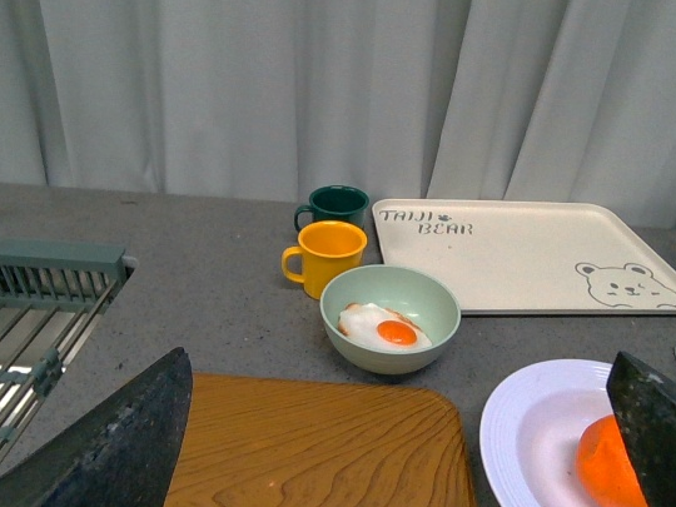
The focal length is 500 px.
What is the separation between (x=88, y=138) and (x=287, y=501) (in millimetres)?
635

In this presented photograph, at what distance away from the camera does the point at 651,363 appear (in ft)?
1.66

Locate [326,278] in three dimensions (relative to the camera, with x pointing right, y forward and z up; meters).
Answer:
(-0.013, 0.553, -0.028)

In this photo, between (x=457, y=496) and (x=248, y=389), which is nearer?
(x=457, y=496)

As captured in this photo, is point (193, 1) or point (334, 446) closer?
point (334, 446)

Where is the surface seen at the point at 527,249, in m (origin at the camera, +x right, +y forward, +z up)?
(0.261, 0.680, 0.005)

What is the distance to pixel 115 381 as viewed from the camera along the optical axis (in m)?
0.46

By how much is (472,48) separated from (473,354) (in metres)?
0.39

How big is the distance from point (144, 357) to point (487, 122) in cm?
53.9

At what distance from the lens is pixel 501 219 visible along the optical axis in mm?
748

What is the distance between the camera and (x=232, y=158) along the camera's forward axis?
2.492 ft

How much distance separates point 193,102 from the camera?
0.72m

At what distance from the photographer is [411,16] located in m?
0.64

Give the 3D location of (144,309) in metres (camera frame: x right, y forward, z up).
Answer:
(-0.214, 0.554, -0.063)

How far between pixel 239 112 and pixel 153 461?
0.69 metres

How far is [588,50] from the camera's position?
64.5cm

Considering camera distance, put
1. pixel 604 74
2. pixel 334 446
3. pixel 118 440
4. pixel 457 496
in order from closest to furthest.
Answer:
1. pixel 118 440
2. pixel 457 496
3. pixel 334 446
4. pixel 604 74

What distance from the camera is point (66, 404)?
0.44m

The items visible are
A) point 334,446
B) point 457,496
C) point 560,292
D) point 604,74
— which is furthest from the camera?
point 604,74

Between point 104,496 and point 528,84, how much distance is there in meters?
0.74

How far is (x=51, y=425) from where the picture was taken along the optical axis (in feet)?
1.37

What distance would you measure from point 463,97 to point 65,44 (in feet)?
1.76

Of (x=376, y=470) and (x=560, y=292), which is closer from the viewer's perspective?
(x=376, y=470)
